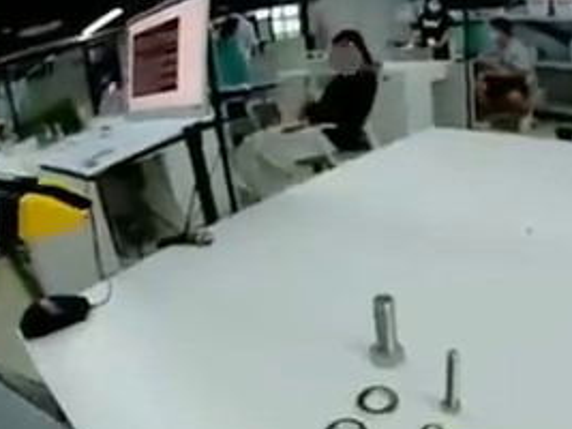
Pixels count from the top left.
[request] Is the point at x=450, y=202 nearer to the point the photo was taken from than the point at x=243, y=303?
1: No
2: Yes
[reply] 1
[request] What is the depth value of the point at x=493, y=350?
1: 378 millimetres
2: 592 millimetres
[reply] 1
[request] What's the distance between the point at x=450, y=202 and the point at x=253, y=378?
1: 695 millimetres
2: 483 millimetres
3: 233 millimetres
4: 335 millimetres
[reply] 2
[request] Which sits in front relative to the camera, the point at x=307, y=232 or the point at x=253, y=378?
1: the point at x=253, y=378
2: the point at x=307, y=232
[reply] 1
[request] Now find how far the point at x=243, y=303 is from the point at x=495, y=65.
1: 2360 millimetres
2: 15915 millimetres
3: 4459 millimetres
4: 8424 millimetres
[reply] 3
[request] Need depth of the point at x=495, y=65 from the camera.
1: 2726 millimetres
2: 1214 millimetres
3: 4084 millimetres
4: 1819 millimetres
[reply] 3
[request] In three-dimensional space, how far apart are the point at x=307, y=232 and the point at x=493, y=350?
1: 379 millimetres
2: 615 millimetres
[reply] 1
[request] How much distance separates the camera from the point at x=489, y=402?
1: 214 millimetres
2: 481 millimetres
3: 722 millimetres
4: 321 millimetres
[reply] 4
